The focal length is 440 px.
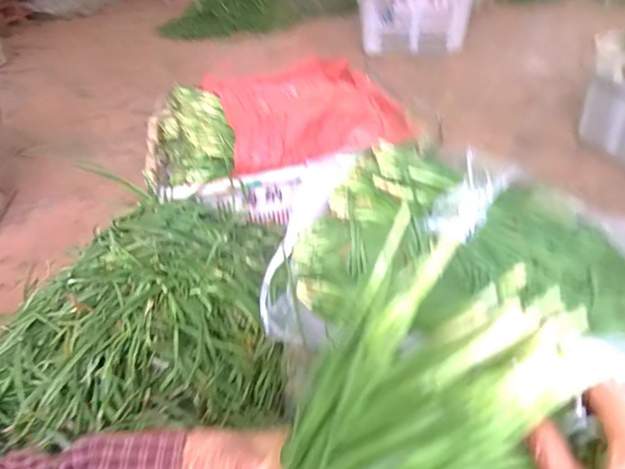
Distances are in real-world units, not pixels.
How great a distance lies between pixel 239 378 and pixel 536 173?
1560mm

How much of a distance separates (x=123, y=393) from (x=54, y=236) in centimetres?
98.1

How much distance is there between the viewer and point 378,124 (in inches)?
43.91

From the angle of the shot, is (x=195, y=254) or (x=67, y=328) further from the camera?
(x=195, y=254)

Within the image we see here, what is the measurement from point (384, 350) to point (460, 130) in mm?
1558

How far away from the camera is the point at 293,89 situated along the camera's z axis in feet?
3.897

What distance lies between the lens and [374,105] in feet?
3.844

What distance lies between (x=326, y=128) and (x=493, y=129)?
1.091 metres

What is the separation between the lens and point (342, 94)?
1.148m

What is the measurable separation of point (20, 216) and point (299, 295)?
4.403 ft

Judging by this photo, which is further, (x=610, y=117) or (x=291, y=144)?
(x=610, y=117)

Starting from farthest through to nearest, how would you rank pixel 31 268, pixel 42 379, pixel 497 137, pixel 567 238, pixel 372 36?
pixel 372 36 → pixel 497 137 → pixel 31 268 → pixel 42 379 → pixel 567 238

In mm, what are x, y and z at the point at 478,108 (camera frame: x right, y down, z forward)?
(727, -553, 1914)

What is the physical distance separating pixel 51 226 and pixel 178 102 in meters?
0.727

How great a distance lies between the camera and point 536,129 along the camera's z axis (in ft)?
6.962

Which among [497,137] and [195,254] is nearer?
[195,254]

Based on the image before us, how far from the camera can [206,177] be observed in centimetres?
95.5

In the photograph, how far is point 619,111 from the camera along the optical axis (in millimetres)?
1556

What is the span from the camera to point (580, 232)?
620 mm

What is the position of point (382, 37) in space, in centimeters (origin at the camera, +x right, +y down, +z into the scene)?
(42.5, -118.9, 264.6)

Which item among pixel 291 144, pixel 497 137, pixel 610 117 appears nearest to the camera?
pixel 291 144

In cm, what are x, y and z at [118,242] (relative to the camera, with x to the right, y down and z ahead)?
(-39.5, 1.6, 88.8)

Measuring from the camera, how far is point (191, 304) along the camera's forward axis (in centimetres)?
85.6
